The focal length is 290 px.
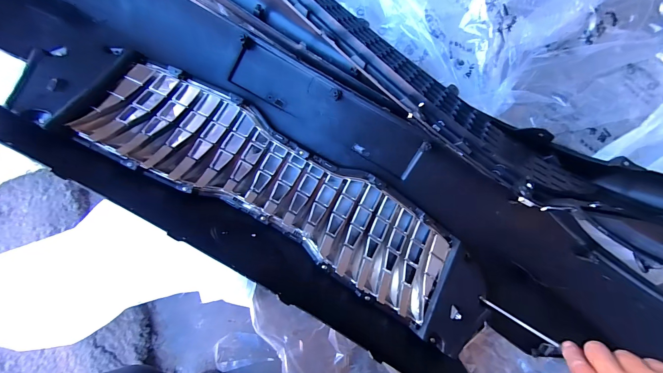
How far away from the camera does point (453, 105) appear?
1.685ft

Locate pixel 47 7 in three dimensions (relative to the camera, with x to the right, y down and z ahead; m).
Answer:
(-0.477, -0.299, 0.486)

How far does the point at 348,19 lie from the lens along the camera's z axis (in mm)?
528

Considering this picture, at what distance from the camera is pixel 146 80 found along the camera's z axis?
20.12 inches

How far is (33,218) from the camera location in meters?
0.531

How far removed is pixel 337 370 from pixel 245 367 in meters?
0.175

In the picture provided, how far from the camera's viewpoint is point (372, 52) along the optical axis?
491mm

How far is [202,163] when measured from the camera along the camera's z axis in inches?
20.57

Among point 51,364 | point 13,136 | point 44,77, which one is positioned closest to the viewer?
point 13,136

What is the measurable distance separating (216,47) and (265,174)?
268mm

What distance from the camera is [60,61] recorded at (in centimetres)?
45.4

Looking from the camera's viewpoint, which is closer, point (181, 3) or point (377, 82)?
point (377, 82)

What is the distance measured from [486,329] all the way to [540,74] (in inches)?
20.70

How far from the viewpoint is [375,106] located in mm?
559

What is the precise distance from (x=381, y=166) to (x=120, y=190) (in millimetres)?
449

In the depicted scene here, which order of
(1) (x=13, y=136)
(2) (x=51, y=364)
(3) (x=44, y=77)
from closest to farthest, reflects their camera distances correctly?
(1) (x=13, y=136), (3) (x=44, y=77), (2) (x=51, y=364)

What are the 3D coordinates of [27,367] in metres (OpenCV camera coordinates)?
(-0.540, 0.320, 0.514)

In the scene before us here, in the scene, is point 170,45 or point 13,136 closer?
point 13,136

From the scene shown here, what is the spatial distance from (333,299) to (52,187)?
55.6 cm

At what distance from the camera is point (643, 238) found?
0.423 m

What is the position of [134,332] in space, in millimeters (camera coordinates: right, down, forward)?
(-358, 264, 526)

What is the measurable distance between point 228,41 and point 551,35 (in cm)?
66.7
